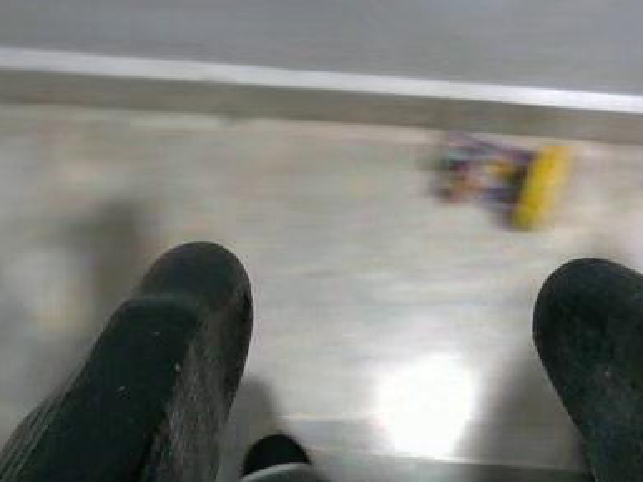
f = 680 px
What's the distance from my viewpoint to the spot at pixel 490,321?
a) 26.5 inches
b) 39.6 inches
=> a
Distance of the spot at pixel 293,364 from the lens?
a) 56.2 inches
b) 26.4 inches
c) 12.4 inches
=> b
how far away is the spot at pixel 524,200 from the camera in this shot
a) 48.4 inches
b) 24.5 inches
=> b
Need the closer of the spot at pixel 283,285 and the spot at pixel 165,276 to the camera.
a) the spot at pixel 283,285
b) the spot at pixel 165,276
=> b
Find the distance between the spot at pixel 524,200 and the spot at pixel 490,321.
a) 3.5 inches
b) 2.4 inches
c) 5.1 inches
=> c
